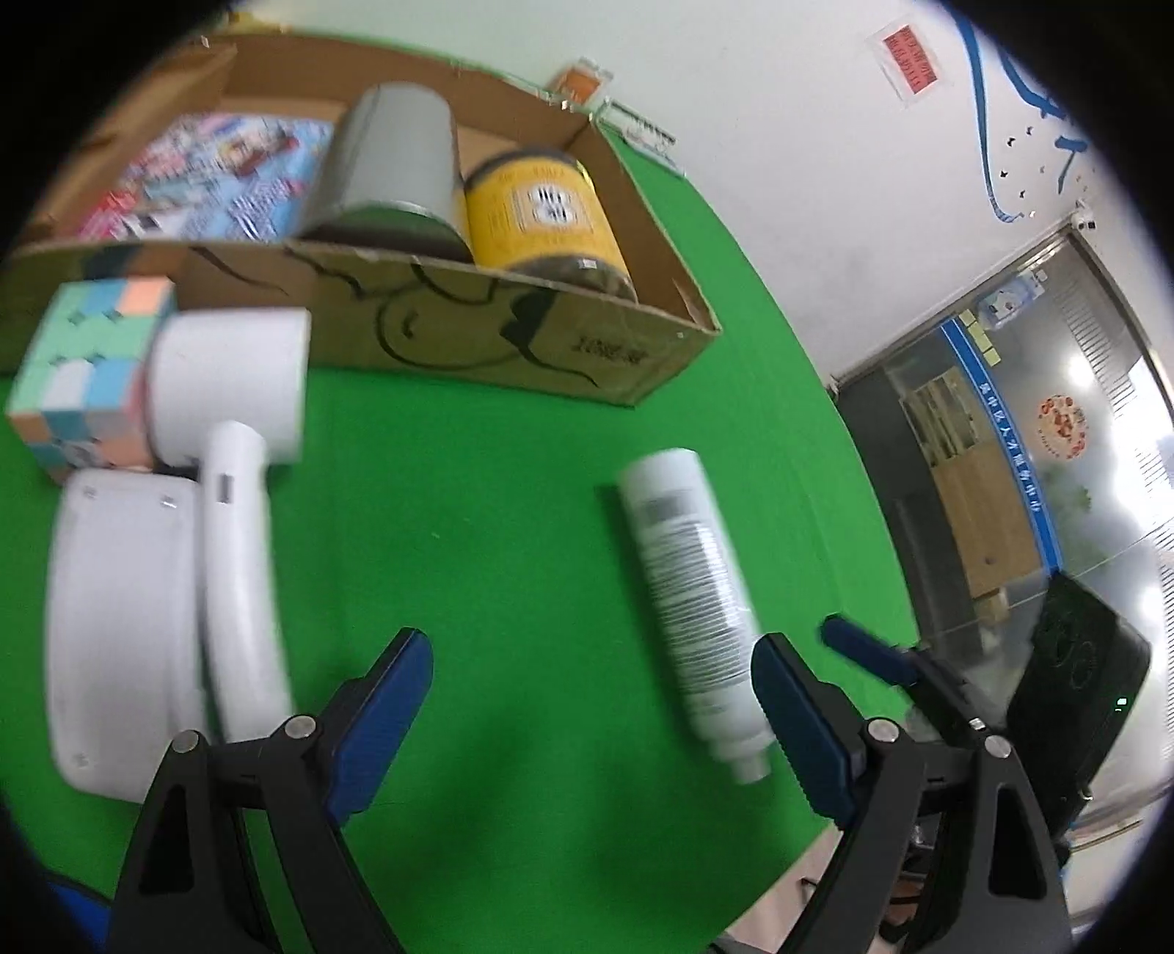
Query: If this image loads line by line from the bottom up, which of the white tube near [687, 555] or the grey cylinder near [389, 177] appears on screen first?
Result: the white tube
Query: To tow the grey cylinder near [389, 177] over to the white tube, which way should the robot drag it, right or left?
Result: right
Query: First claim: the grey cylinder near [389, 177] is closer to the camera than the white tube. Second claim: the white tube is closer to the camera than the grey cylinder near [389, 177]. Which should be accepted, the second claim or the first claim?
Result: the first claim
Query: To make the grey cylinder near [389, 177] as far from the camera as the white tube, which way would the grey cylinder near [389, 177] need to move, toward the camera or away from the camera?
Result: away from the camera
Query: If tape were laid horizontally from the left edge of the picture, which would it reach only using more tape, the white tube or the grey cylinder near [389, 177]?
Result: the white tube
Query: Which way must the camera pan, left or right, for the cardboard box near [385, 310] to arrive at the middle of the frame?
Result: left
